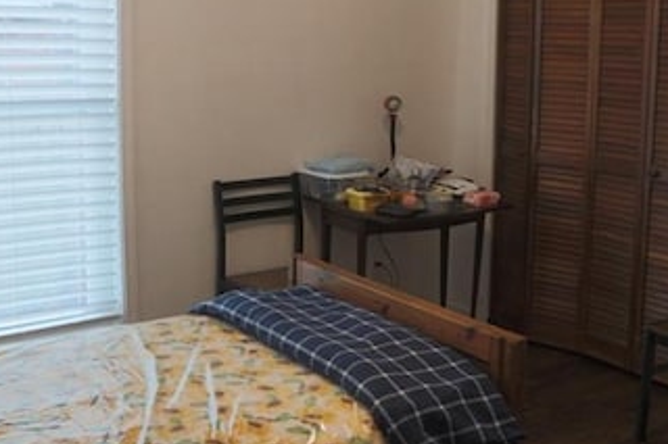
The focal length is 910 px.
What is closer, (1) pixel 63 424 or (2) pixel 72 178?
(1) pixel 63 424

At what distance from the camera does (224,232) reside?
381 cm

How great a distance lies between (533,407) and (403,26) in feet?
5.93

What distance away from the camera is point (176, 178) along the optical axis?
3699 mm

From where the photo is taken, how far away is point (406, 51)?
166 inches

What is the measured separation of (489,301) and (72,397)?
8.41ft

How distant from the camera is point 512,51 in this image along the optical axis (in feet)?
13.7

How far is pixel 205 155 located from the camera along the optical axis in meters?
3.76

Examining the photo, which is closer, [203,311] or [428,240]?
[203,311]

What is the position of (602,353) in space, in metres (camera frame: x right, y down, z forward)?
(1.18, 0.58, 3.99)

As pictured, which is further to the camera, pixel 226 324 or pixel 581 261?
pixel 581 261

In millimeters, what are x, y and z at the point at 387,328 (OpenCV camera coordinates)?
(147, 286, 2498)

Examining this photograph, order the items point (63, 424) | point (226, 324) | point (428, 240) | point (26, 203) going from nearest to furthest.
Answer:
point (63, 424) → point (226, 324) → point (26, 203) → point (428, 240)

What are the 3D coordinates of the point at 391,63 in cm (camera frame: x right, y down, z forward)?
(27, -74, 419)

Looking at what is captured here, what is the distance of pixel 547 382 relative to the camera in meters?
3.84

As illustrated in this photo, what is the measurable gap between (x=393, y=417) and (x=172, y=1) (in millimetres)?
2069

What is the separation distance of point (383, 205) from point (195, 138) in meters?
0.81

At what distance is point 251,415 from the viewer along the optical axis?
218 cm

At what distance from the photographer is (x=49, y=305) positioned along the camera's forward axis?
3567mm

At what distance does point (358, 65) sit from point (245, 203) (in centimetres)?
82

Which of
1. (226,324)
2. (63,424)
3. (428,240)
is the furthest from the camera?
(428,240)

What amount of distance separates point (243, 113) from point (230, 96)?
91mm

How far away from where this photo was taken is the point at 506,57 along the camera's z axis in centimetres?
422
